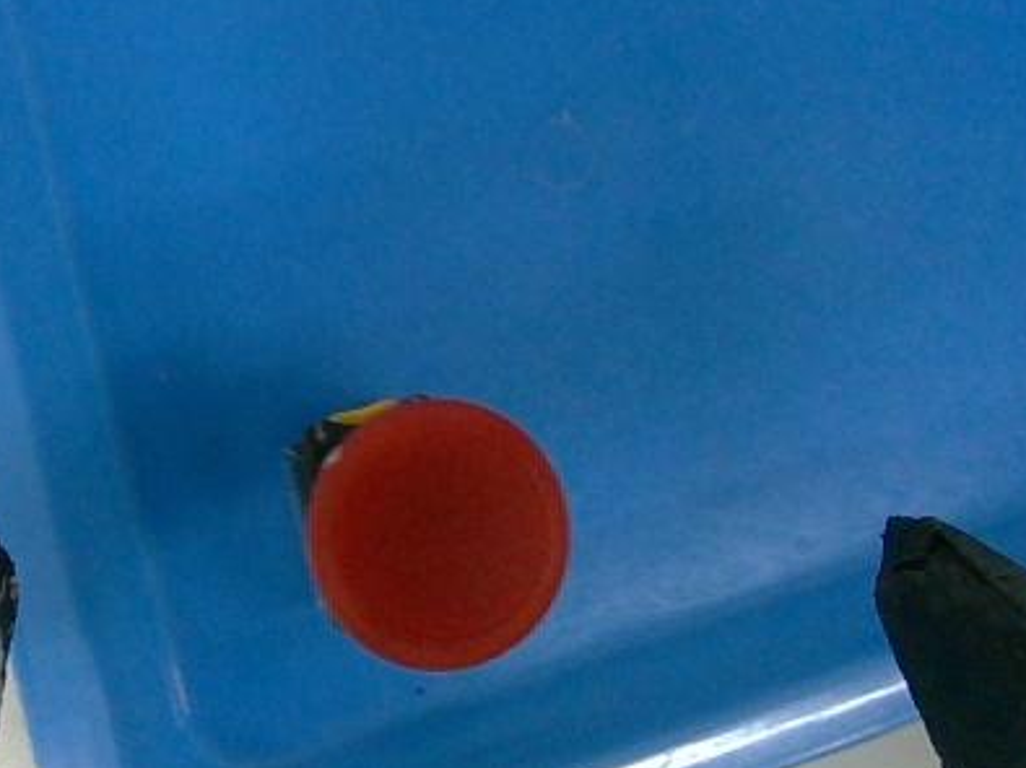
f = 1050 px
The shallow blue tray at (6, 465) is how far from the camera? I need it in cm.
Answer:
18.7 cm
The red button at (435, 530) is how far from the camera? I need it in cm.
Answer:
14.9 cm
Is the red button at (435, 530)'s width under 5.6 cm?
Answer:
yes
